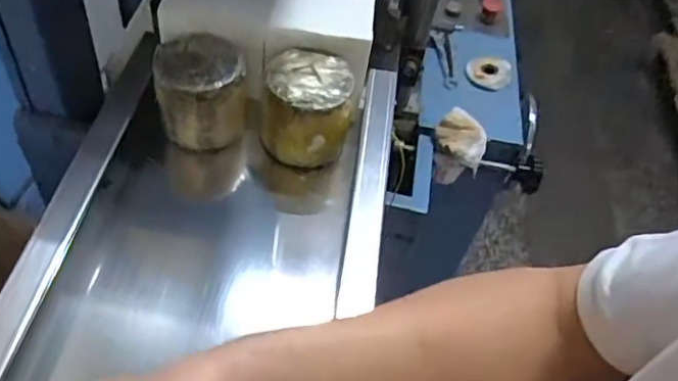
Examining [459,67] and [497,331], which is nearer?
[497,331]

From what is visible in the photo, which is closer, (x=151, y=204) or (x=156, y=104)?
(x=156, y=104)

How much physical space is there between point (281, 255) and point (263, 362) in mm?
437

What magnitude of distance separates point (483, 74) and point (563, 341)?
0.74m

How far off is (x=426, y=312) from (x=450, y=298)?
2.2 centimetres

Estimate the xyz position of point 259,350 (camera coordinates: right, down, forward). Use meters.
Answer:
(-0.047, 0.094, 0.352)

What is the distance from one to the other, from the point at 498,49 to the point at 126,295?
0.79 m

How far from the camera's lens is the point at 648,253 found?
358 mm

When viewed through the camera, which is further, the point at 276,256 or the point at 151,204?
the point at 276,256

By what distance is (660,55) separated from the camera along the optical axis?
2.30 metres

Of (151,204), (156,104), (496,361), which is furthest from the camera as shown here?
(151,204)

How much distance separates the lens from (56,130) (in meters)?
0.86

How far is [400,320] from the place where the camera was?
1.269 feet

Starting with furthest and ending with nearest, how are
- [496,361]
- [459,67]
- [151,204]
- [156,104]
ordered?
[459,67]
[151,204]
[156,104]
[496,361]

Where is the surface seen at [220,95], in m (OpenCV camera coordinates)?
(-0.126, -0.099, 0.623)

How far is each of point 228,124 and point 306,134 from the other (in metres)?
0.10

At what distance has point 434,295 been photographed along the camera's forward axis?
408 mm

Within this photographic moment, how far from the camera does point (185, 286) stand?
771mm

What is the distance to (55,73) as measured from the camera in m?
0.81

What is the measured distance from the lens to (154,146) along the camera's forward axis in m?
0.66

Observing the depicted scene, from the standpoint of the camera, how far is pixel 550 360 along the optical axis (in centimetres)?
39.1

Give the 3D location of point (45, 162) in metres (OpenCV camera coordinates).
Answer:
(-0.449, -0.042, 0.890)

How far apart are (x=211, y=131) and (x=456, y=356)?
38.3 centimetres
